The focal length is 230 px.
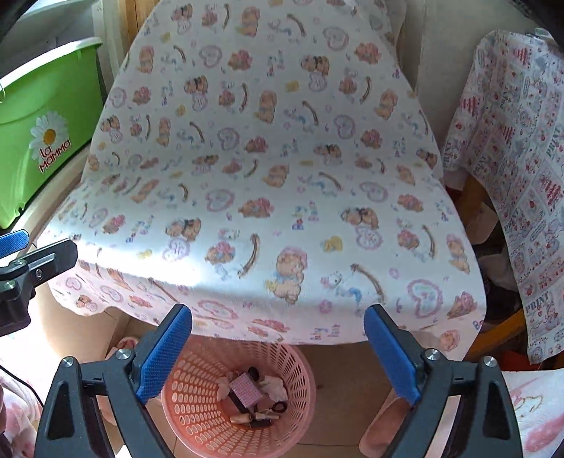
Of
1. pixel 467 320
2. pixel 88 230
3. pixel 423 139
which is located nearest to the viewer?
pixel 467 320

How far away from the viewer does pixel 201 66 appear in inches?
9.83

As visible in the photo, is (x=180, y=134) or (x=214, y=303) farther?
(x=180, y=134)

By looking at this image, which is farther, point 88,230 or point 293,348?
point 293,348

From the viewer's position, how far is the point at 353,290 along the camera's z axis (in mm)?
156

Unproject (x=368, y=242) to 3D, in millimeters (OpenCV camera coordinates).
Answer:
(75, 11, 189)

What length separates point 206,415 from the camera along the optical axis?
321 millimetres

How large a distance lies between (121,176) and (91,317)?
1.244 ft

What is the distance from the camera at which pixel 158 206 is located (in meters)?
0.23

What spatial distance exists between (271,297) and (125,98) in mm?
372

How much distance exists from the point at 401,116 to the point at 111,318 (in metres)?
0.78

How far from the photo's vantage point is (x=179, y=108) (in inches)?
11.35

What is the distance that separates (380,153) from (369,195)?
0.361 feet

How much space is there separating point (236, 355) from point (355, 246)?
0.40 meters

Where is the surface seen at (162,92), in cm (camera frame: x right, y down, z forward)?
(-18.3, -21.7, 27.3)

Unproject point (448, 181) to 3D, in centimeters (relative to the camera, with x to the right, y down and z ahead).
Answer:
(39.0, -11.8, 42.3)

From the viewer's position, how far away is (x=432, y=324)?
15.3 centimetres

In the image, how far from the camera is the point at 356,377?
444mm

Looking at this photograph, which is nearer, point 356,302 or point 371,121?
point 356,302

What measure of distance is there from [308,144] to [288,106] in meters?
0.06

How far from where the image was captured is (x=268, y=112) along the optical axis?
0.29 metres

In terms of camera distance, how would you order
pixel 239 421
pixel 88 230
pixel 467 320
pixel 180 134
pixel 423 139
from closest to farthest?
pixel 467 320 → pixel 88 230 → pixel 423 139 → pixel 180 134 → pixel 239 421

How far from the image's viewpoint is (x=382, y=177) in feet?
0.86
